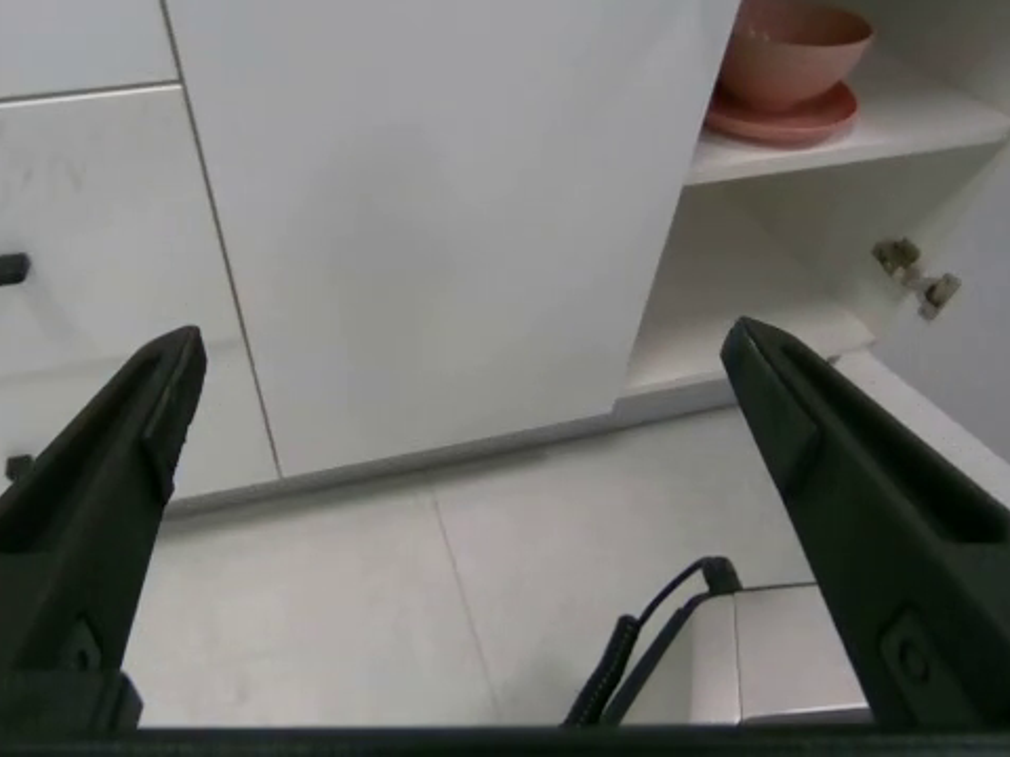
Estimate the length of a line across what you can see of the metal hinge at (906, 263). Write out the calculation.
Physical size ≈ 9.6 cm
Edges: (885, 242), (946, 303)
Size in the image = √((946 - 885)² + (303 - 242)²) = 86 px
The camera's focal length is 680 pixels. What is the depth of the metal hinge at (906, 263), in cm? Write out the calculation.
Distance = focal length · physical size / size in the image = 680 · 9.6 / 86 = 75.9 cm
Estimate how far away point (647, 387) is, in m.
0.79
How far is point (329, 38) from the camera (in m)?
0.41
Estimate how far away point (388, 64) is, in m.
0.43
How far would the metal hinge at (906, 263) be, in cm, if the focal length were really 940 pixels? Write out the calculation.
Distance = focal length · physical size / size in the image = 940 · 9.6 / 86 = 104.9 cm
